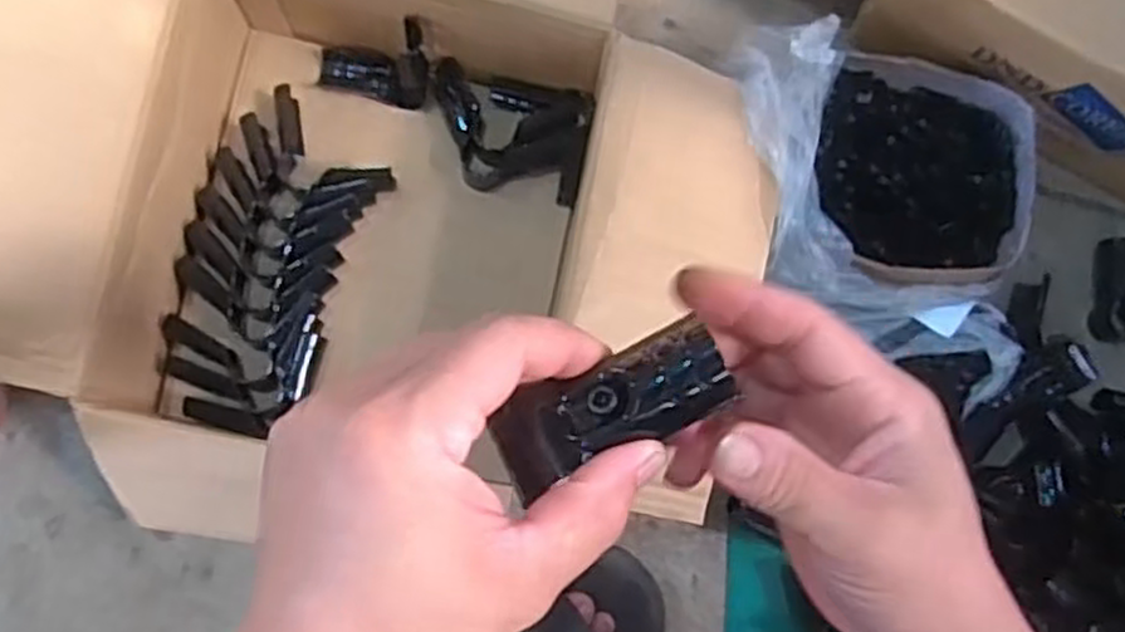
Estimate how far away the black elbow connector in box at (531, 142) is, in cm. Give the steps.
Edge pixels: (430, 90), (590, 132)
True size ≈ 12.5 cm
Apparent size = sqrt((590 - 430)^2 + (132 - 90)^2) = 165 px
Focal length ≈ 930 px
Distance = focal length * true size / apparent size = 930 * 12.5 / 165 = 70.5 cm
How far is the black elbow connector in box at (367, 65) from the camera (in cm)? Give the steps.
Edge pixels: (319, 65), (431, 64)
True size ≈ 8.2 cm
Apparent size = sqrt((431 - 319)^2 + (65 - 64)^2) = 112 px
Distance = focal length * true size / apparent size = 930 * 8.2 / 112 = 68.1 cm
